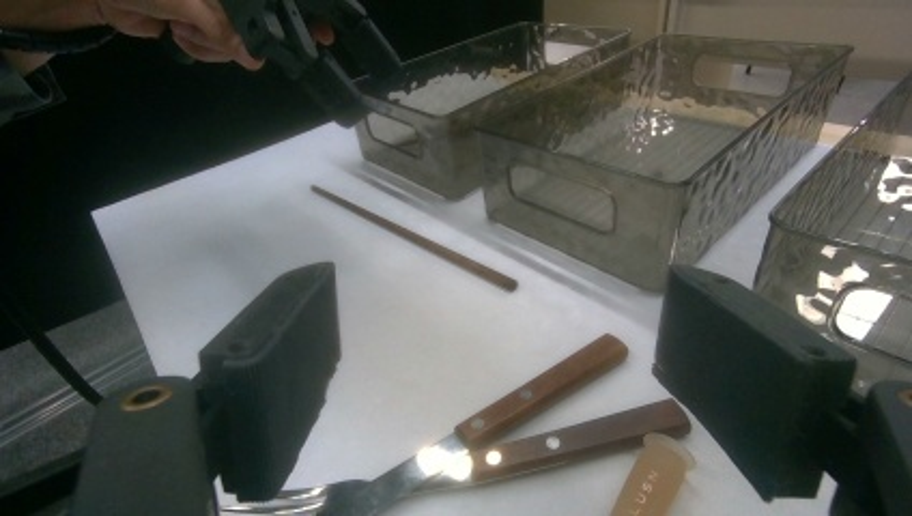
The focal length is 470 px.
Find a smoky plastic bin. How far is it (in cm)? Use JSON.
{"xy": [637, 155], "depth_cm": 41.4}
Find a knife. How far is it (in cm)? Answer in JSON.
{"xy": [603, 353], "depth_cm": 23.8}
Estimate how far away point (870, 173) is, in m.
0.335
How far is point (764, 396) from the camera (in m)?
0.073
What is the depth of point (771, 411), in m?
0.072
